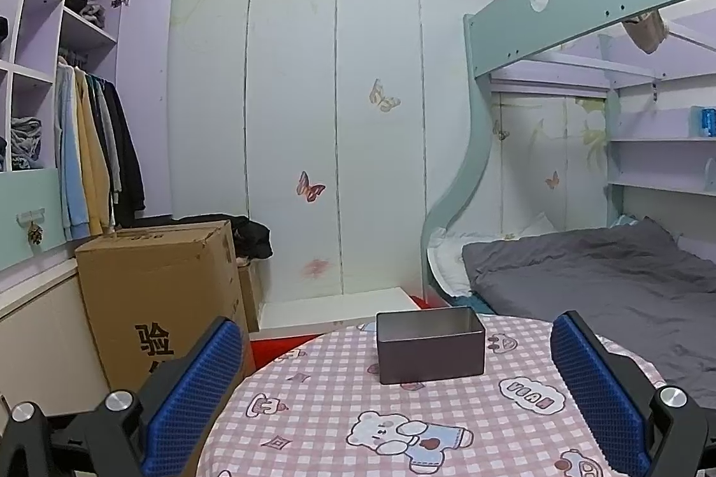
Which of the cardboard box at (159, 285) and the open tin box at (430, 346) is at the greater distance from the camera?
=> the cardboard box
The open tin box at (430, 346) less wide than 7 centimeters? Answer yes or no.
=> no
